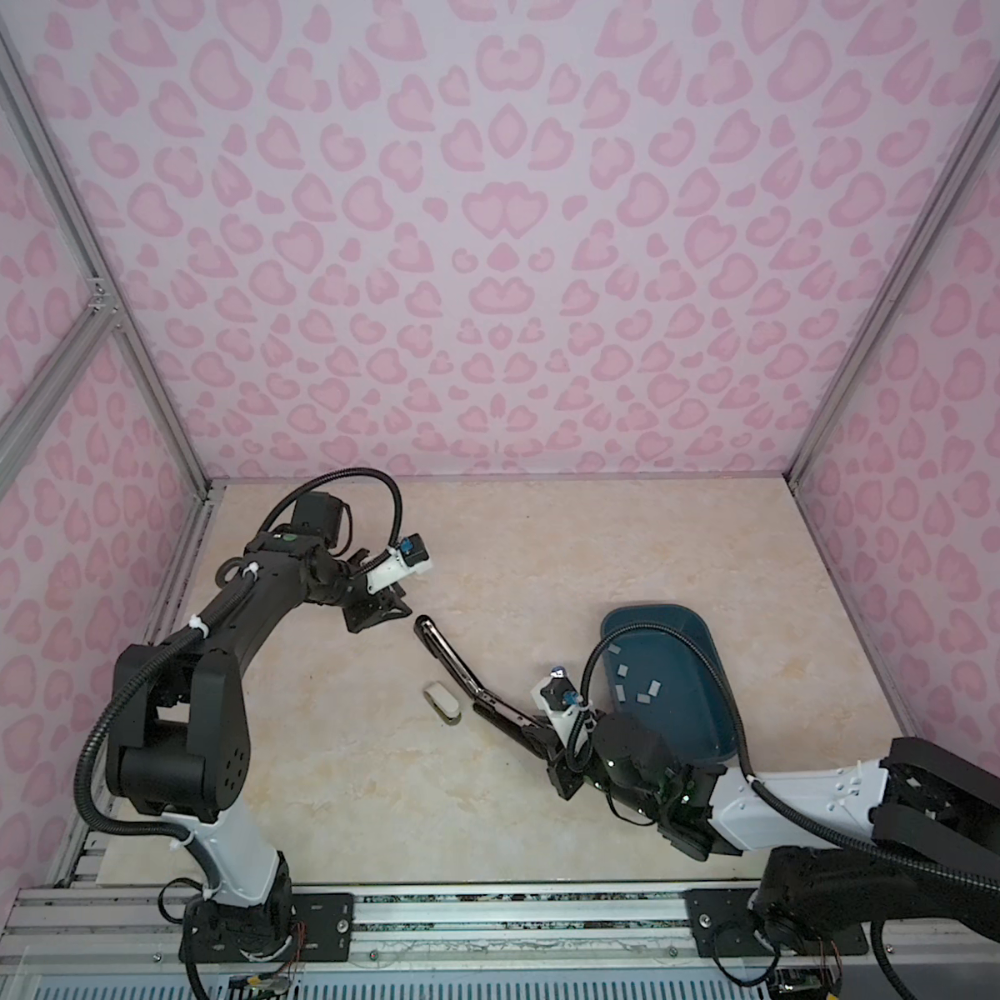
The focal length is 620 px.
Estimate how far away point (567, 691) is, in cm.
72.4
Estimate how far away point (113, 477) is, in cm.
100.3
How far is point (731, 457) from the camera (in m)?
1.24
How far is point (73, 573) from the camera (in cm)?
90.2
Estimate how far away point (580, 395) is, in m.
1.13
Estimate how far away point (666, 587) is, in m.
1.07
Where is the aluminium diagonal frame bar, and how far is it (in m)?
(56, 374), 0.815 m
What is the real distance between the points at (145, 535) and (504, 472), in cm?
67.5
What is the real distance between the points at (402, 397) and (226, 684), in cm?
74.7
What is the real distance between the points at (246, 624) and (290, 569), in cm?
10.1
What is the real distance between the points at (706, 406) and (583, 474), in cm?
26.2
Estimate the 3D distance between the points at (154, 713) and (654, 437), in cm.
97.8
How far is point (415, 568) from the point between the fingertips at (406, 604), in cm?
11.1
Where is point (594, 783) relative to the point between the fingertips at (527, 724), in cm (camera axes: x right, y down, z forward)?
6.6, 3.4, -11.5
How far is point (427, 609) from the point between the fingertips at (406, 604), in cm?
14.5
